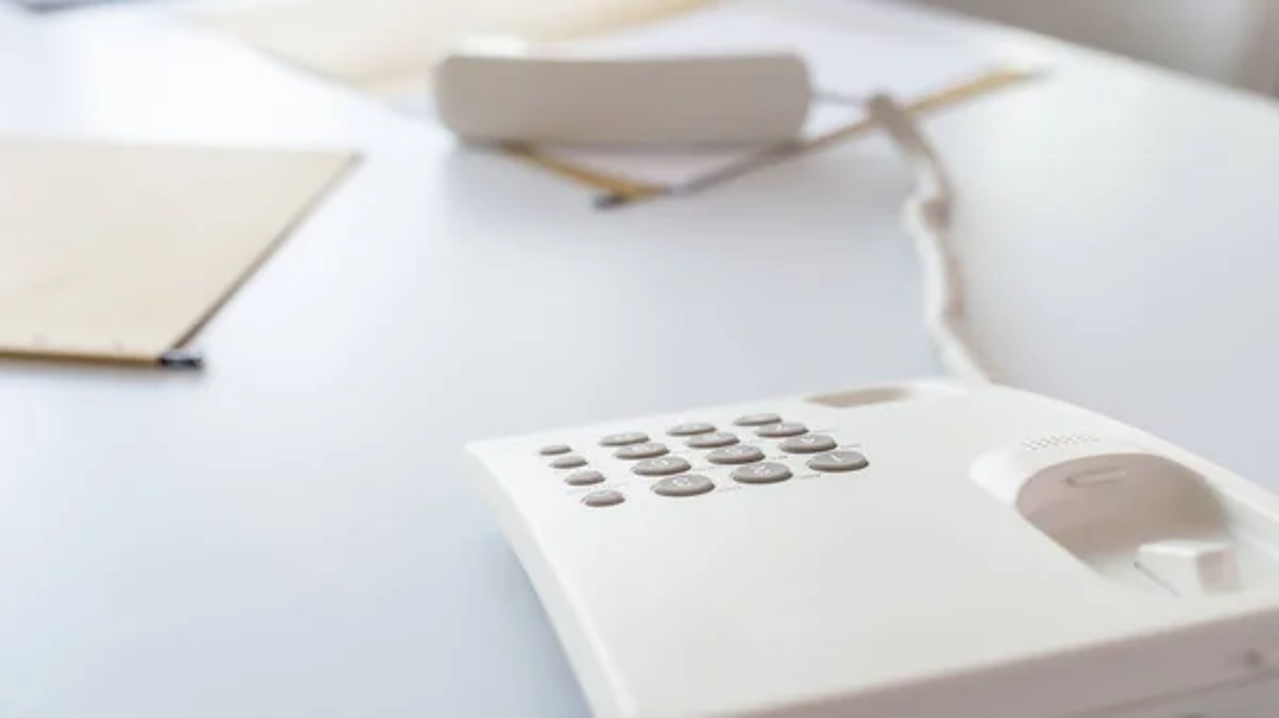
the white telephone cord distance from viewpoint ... 0.983 metres.
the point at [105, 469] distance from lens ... 0.821 metres.
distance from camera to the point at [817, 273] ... 0.980 metres.
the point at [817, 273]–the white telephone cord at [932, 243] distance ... 0.049 metres.
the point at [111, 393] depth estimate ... 0.874 metres.
